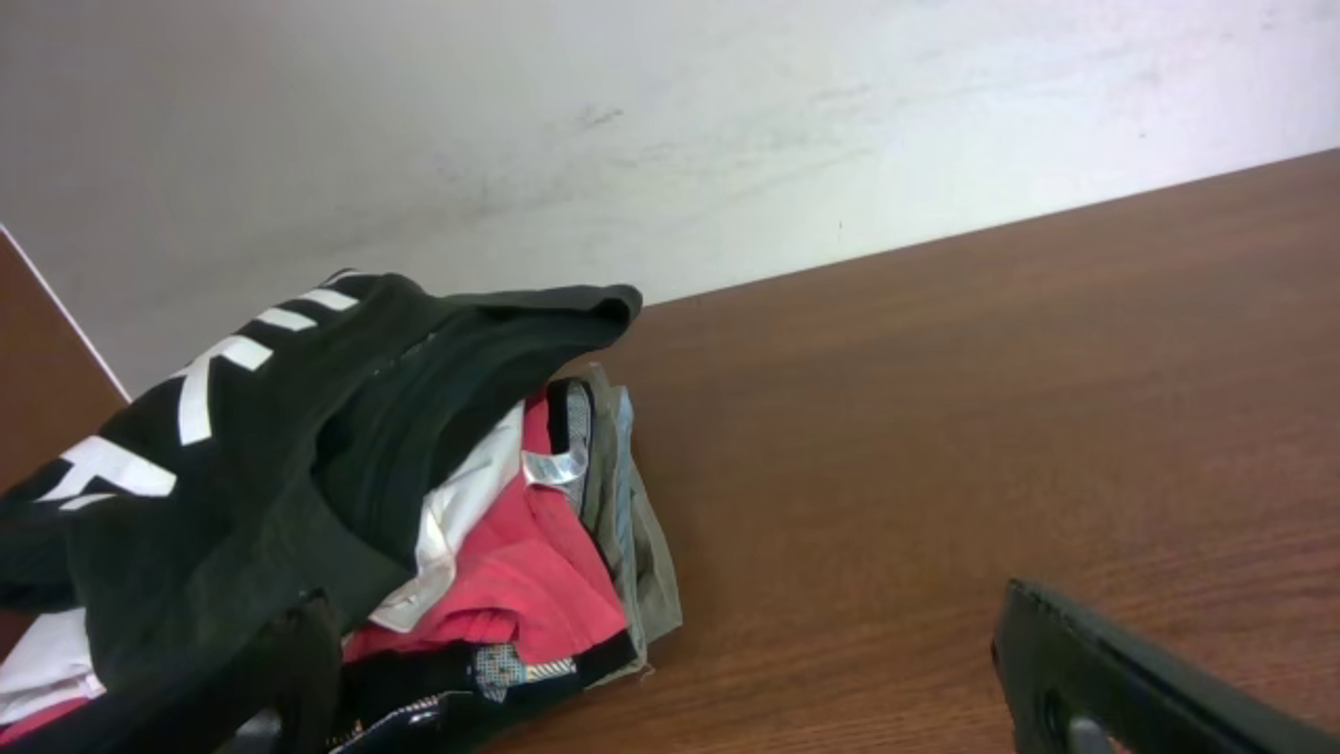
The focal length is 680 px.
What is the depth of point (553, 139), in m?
0.565
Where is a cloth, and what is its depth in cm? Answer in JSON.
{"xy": [235, 501], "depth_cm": 26.5}
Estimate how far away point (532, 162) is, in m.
0.573
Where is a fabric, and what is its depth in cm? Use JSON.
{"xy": [457, 503], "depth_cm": 26.8}
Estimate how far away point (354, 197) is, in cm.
58.3
